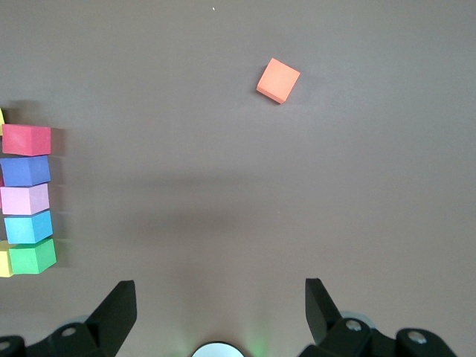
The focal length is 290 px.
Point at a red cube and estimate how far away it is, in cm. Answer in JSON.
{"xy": [27, 140], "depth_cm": 58.6}
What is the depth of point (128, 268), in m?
0.692
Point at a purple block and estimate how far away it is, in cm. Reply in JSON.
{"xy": [27, 201], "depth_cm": 60.9}
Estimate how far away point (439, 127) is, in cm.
60.7
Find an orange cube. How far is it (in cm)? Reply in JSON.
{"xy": [278, 79], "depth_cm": 54.8}
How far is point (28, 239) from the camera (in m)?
0.623
